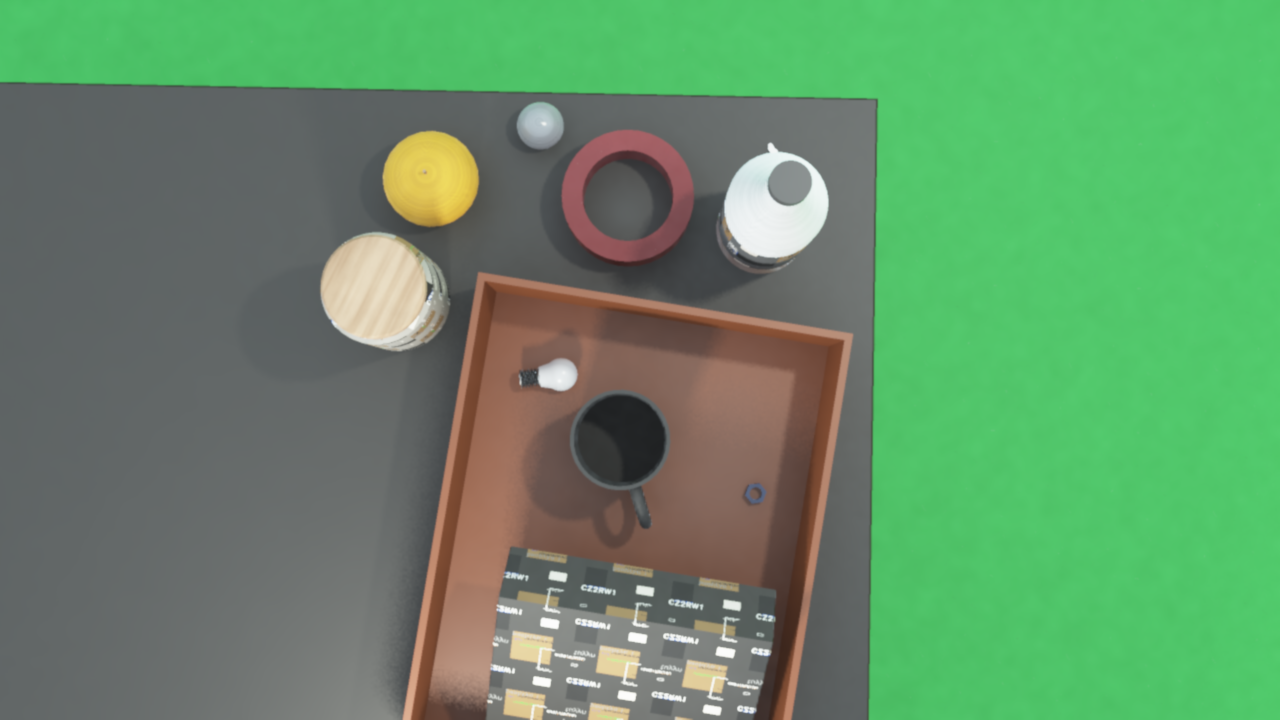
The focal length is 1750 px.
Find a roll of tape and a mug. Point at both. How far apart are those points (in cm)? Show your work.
Roll of tape: at (616, 151), depth ≈ 145.9 cm
Mug: at (621, 444), depth ≈ 149.1 cm
Difference across the image ≈ 24.6 cm
Depth difference = 149.1 − 145.9 = 3.2 cm
Total distance = √(difference across the image² + depth difference²) = √(24.6² + 3.2²) = 24.8 cm
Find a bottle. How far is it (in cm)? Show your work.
Location: (771, 212)
Edge pixels: (734, 177), (804, 247)
Apparent span = √((804 − 734)² + (247 − 177)²) = 99 px
Actual span ≈ 7.5 cm
Depth = focal length × actual span ÷ apparent span = 1750 × 7.5 ÷ 99 = 132.6 cm
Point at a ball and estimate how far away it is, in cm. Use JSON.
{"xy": [540, 125], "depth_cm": 146.8}
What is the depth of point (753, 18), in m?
2.152
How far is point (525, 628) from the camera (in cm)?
135.7
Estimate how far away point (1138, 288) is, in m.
2.141
